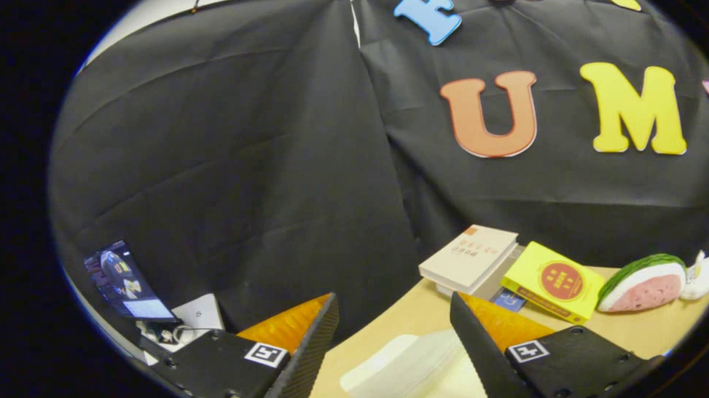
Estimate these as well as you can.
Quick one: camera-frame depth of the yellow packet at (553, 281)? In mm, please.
The yellow packet at (553, 281) sits 357 millimeters from the camera.
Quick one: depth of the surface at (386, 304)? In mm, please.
The surface at (386, 304) sits 978 millimeters from the camera.
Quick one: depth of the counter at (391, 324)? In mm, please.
The counter at (391, 324) sits 516 millimeters from the camera.
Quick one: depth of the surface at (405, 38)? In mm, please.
The surface at (405, 38) sits 724 millimeters from the camera.
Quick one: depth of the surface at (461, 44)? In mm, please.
The surface at (461, 44) sits 581 millimeters from the camera.
